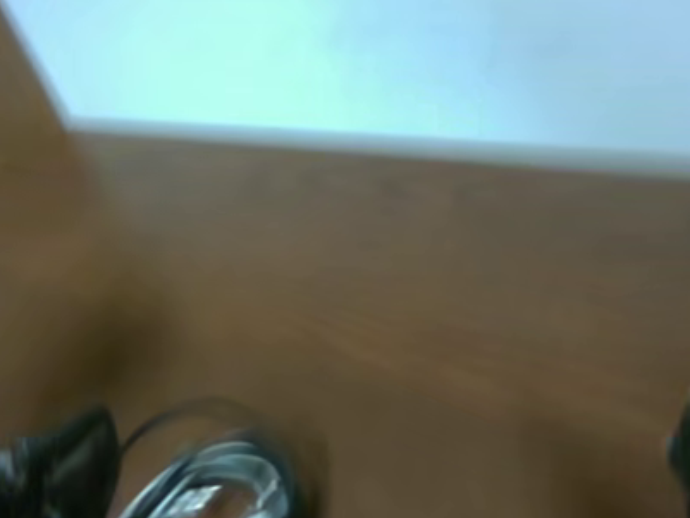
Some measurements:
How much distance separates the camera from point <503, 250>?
519 mm
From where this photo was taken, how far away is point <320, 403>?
439 mm
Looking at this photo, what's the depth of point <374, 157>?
703 mm
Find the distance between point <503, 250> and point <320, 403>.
222 mm
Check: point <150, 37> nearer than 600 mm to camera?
Nope
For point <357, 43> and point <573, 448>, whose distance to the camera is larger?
Point <357, 43>
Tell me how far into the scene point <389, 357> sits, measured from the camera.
457 mm
